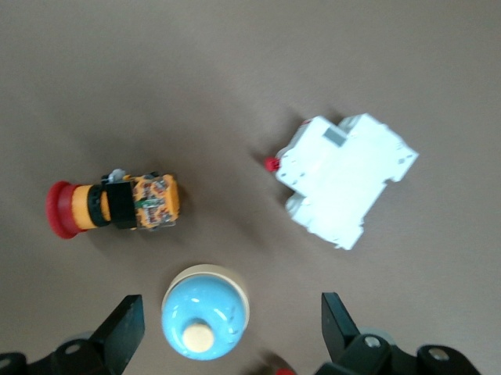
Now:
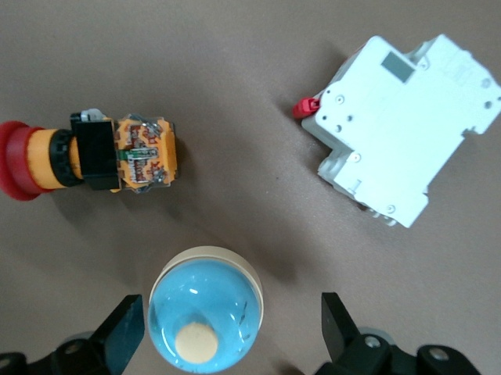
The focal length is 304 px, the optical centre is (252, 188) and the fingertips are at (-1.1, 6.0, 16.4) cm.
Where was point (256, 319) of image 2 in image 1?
[242, 318]
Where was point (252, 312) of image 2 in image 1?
[239, 313]
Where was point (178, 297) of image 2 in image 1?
[183, 305]
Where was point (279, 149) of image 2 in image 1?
[256, 189]
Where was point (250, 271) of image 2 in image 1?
[238, 282]
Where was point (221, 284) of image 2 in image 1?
[215, 294]
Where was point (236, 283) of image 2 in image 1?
[226, 292]
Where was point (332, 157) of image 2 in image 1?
[294, 197]
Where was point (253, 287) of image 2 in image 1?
[239, 295]
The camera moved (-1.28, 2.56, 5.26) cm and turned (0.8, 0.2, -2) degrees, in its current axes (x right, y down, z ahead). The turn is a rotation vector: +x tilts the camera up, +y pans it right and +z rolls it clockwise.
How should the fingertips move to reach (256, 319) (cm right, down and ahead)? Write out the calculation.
In image 1: (242, 318)
Lens distortion: small
Without the rotation = (242, 318) rotated by (-0.8, -0.2, 2) degrees = (236, 323)
Shift in x = 236 - 256 = -20 px
Pixels from centre = 236 - 252 = -16 px
Depth = (focal length * move right - pixels from centre * move ahead) / shift = (304 * (-1.28) - (-16) * 5.26) / (-20) = (-389.12 - (-84.16)) / (-20) = -304.96 / (-20) = 15.2 cm
Right of the camera = (x - centre x) * depth / focal length = (256 - 252) * 15.2 / 304 = 0.2 cm
Down from the camera = (y - centre y) * depth / focal length = (319 - 188) * 15.2 / 304 = 6.5 cm
Offset = (right, down, depth) - fingertips = (0.2, 6.5, 15.2) - (-1.1, 6.0, 16.4) = (1.3, 0.5, -1.2) cm
Between the fingers? yes
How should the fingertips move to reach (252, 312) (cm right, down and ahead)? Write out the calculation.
In image 1: (239, 313)
Lens distortion: small
Without the rotation = (239, 313) rotated by (-0.8, -0.2, 2) degrees = (233, 317)
Shift in x = 233 - 252 = -19 px
Pixels from centre = 233 - 252 = -19 px
Depth = (focal length * move right - pixels from centre * move ahead) / shift = (304 * (-1.28) - (-19) * 5.26) / (-19) = (-389.12 - (-99.94)) / (-19) = -289.18 / (-19) = 15.2 cm
Right of the camera = (x - centre x) * depth / focal length = (252 - 252) * 15.2 / 304 = 0.0 cm
Down from the camera = (y - centre y) * depth / focal length = (312 - 188) * 15.2 / 304 = 6.2 cm
Offset = (right, down, depth) - fingertips = (0.0, 6.2, 15.2) - (-1.1, 6.0, 16.4) = (1.1, 0.2, -1.2) cm
Between the fingers? yes
